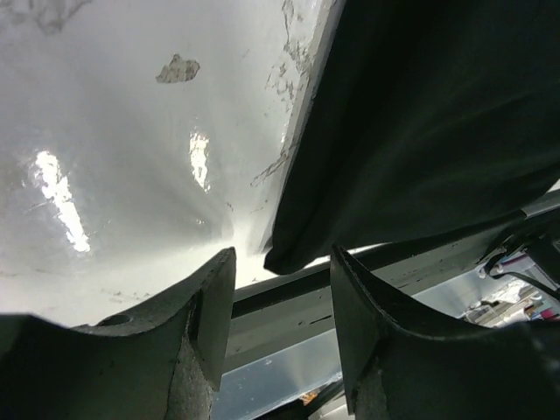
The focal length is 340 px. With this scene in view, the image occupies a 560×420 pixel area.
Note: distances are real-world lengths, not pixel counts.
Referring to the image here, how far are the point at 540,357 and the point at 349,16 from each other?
0.09 m

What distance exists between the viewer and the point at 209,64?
0.299ft

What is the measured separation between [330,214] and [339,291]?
0.117 feet

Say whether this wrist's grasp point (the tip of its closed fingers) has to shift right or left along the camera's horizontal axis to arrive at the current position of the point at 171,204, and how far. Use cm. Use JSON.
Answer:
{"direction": "left", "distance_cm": 4.0}

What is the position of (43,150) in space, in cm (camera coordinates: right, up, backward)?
(-6.4, 1.6, -8.9)

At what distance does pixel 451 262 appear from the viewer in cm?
37.8

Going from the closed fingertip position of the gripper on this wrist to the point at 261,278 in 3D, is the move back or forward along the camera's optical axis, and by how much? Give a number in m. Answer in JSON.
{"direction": "forward", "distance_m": 0.059}

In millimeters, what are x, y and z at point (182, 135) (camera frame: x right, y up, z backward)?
(-31, 23, -105)

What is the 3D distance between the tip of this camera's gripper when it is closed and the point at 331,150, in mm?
50

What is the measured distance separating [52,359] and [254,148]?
0.306 ft

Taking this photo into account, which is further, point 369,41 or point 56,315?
point 56,315

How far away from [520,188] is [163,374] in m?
0.26

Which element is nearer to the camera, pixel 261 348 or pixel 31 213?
pixel 31 213

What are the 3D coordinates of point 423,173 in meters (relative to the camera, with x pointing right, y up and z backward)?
(0.065, 0.018, -0.161)

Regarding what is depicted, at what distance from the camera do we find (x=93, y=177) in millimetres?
102

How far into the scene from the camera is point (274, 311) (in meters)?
0.26

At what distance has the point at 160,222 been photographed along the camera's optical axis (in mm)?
131

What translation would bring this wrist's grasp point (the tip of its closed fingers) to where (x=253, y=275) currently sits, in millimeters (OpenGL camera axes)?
(-17, -18, -50)

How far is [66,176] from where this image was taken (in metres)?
0.10

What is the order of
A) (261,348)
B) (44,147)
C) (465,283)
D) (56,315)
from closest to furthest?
(44,147)
(56,315)
(261,348)
(465,283)

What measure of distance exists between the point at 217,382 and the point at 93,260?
66 millimetres

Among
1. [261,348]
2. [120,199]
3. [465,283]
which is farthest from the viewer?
[465,283]

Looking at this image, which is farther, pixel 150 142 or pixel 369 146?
pixel 369 146

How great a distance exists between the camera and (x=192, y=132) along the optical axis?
4.15 inches

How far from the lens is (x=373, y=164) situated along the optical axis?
13.0 centimetres

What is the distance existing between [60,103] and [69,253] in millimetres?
62

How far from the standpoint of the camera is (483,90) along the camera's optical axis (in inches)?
4.88
